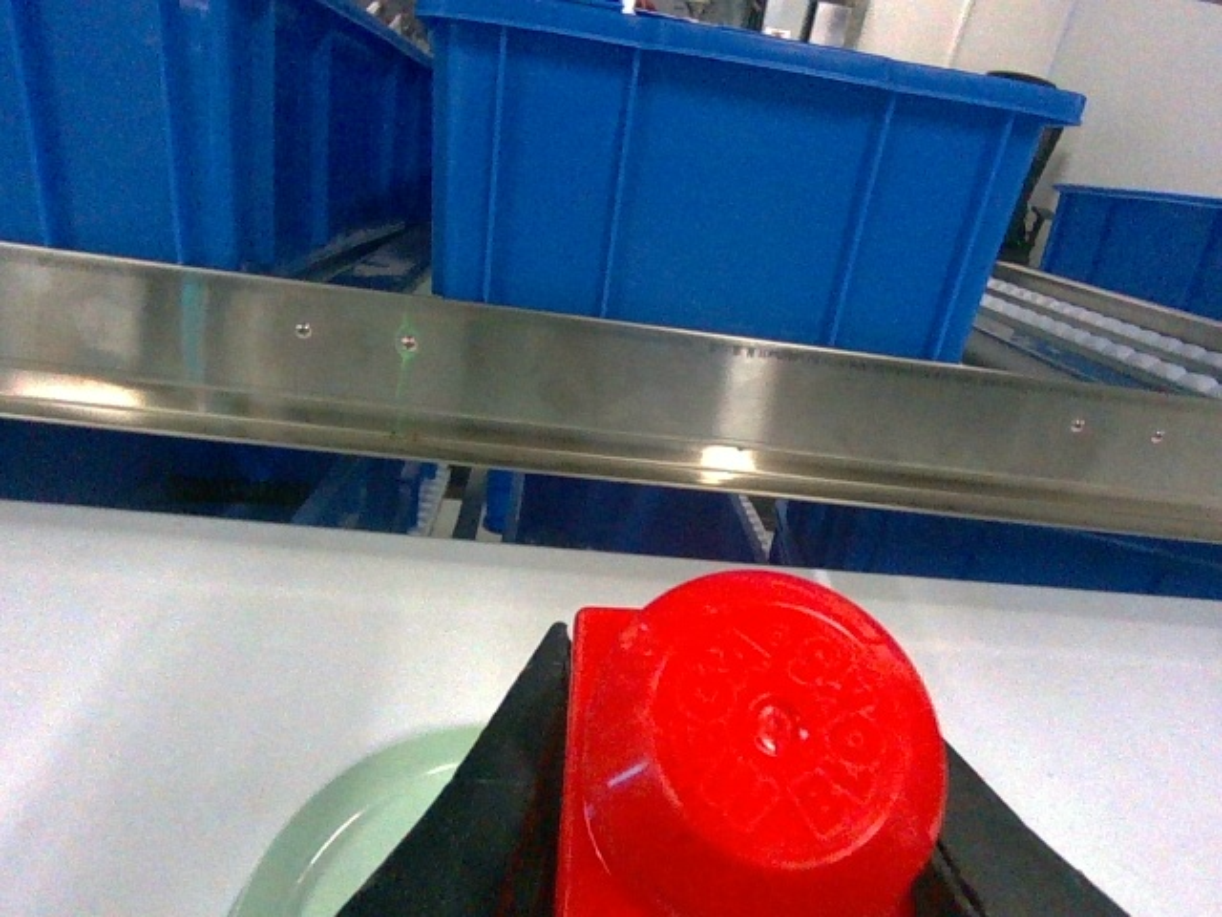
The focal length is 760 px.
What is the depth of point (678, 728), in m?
0.063
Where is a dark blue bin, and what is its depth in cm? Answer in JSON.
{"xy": [188, 132], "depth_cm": 37.7}
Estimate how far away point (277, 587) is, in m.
0.461
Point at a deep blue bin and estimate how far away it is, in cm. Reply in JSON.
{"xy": [655, 170], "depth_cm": 39.7}
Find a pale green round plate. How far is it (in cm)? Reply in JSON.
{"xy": [340, 835], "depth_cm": 33.0}
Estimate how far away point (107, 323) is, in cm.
39.8
